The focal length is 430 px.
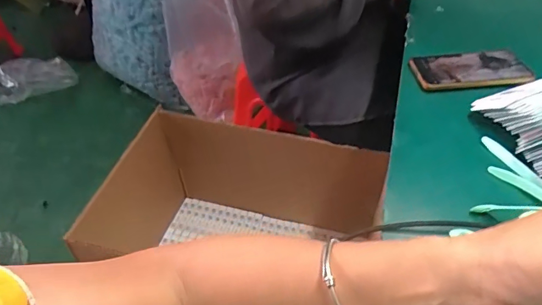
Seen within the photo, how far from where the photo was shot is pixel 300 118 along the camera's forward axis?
3.043ft

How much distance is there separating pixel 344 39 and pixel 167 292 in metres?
0.610

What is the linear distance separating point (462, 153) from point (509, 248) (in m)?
0.319

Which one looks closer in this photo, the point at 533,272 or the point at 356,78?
the point at 533,272

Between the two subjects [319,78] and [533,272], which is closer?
[533,272]

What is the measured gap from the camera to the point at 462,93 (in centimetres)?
58.7

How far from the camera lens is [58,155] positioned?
147.7 cm

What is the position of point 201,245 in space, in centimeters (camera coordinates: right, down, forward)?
(-5.0, 6.9, 31.1)

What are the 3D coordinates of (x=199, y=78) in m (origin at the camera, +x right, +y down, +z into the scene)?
(-0.254, -0.261, 1.553)

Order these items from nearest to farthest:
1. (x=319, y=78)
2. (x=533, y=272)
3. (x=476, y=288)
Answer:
(x=533, y=272), (x=476, y=288), (x=319, y=78)

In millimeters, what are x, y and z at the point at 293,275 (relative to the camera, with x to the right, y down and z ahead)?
(15, 79, 268)

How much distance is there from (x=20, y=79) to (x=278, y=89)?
152.9cm

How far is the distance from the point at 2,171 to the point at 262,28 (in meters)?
1.356

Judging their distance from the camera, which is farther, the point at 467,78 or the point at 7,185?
the point at 7,185

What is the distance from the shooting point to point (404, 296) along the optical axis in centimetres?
24.1

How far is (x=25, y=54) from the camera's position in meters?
2.264

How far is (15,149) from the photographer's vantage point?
5.373ft

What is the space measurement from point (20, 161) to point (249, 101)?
1.014 meters

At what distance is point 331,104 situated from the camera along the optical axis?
0.864 m

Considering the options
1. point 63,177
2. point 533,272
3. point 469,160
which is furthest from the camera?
point 63,177

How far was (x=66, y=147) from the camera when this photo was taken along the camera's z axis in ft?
4.892

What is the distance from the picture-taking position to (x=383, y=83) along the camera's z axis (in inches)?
32.22

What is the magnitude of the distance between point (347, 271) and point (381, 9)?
72.9cm
